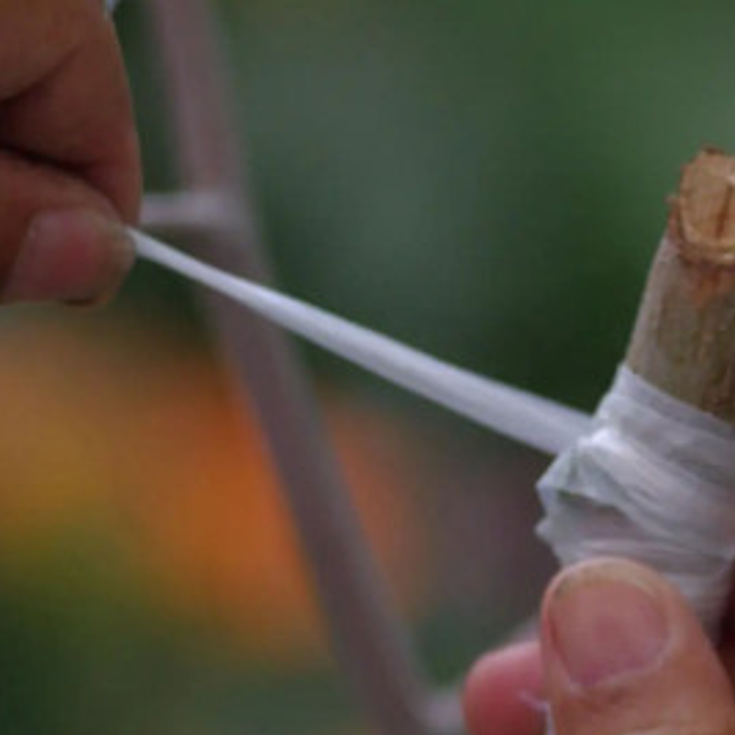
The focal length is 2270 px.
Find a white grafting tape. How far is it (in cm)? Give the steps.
Location: (392, 359)
Edges: (133, 238), (579, 436)
Apparent size = √((579 − 133)² + (436 − 238)²) = 488 px
True size ≈ 5.8 cm
Distance = focal length × true size ÷ apparent size = 2270 × 5.8 ÷ 488 = 27.0 cm
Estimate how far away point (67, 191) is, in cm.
27.1
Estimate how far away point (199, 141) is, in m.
0.349
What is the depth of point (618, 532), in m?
0.264
